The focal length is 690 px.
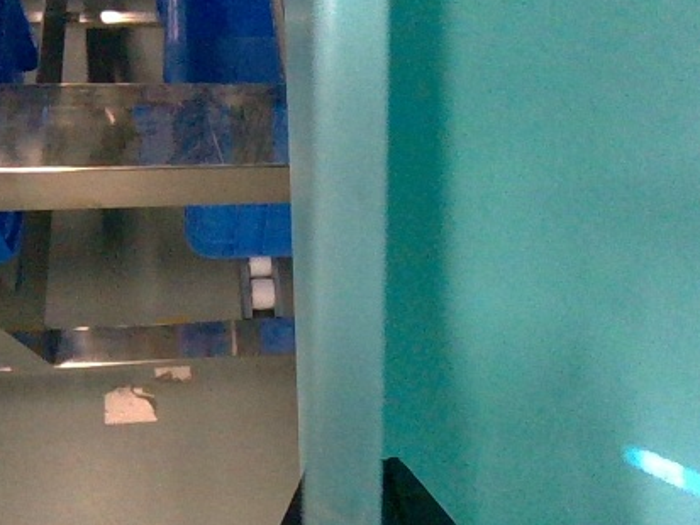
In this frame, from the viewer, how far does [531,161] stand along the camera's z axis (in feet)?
0.482

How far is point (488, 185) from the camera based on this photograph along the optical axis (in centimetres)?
14.5

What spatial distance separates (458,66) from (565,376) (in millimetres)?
68

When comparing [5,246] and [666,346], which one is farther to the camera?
[5,246]

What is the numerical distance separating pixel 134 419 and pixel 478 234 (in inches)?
26.49

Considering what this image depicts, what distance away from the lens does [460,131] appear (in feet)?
0.479

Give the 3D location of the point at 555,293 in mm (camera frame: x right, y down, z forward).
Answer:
(42, 7, 144)

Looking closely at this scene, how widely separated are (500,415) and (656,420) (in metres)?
0.038

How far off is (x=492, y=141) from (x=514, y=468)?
6.8cm

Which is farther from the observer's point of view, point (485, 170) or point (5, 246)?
point (5, 246)

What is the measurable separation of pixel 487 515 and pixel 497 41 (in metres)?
0.099

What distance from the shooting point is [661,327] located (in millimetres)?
147

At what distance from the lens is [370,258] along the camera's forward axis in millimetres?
63

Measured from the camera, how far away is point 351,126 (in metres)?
0.062

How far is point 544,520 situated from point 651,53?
0.336 ft

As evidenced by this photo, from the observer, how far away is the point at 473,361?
13.8 cm

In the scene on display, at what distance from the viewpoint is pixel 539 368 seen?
141 millimetres

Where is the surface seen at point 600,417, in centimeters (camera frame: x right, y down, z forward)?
(5.3, 3.3, 14.5)

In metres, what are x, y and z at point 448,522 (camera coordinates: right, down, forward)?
(0.012, 0.032, 0.082)

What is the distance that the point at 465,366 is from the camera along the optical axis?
0.453ft
